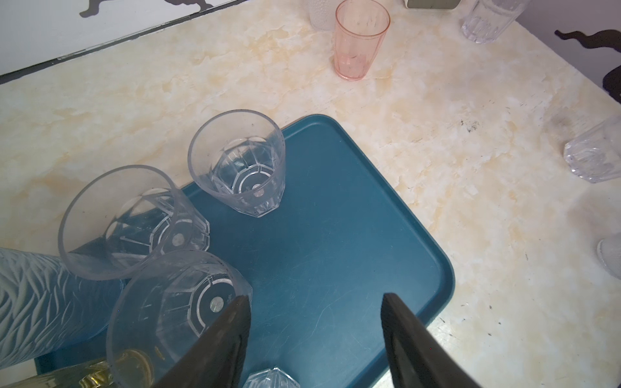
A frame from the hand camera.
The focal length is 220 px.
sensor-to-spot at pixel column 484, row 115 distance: 33.9 cm
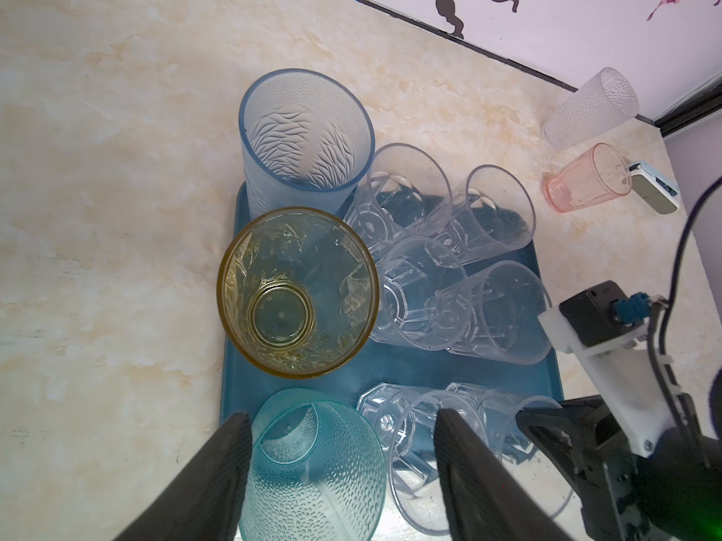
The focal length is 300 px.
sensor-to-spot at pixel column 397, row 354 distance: 31.9 cm
